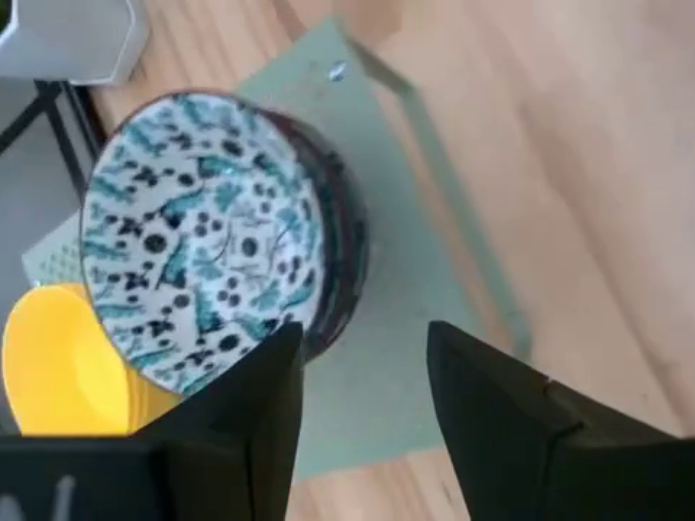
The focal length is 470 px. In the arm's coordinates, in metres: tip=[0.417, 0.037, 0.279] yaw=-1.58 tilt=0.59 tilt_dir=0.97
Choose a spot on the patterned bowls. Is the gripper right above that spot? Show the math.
Patterned bowls: pixel (209, 238)
Going straight down, the gripper lands at: (522, 277)
Error right in the picture: about -0.118 m
Error up in the picture: about 0.029 m
Picture right, in the arm's axes = (cos(yaw), sin(yaw)) = (cos(-1.58), sin(-1.58)) = (-0.009, -1.000)
Picture up, in the arm's axes = (-sin(yaw), cos(yaw)) = (1.000, -0.009)
Move = error right * picture right + error up * picture up = -0.118 * (-0.009, -1.000) + 0.029 * (1.000, -0.009) = (0.030, 0.118) m
Target = tip + move = (0.417, 0.037) + (0.030, 0.118) = (0.447, 0.155) m
Distance to move = sqrt(0.030^2 + 0.118^2) = 0.122 m
Lined up (within 0.02 m)? 0.122 >= 0.02, so no
